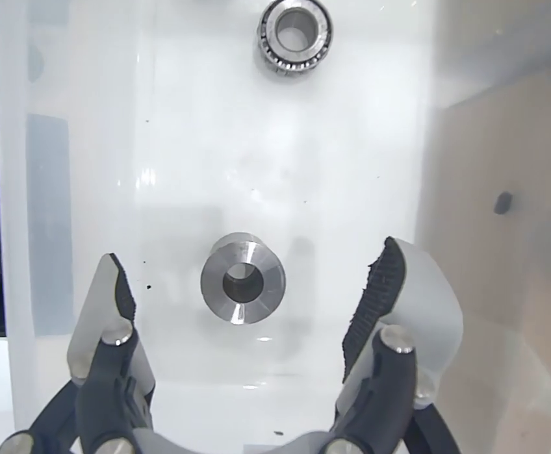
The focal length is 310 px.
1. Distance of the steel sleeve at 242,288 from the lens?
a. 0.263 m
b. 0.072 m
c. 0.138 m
c
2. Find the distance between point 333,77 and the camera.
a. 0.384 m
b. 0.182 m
b
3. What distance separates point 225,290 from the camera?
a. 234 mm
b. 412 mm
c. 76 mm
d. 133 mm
d
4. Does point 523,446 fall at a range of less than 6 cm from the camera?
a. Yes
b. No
b
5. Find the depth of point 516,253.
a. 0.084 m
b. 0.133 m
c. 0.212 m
b
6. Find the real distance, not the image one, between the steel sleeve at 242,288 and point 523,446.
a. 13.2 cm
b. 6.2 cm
a
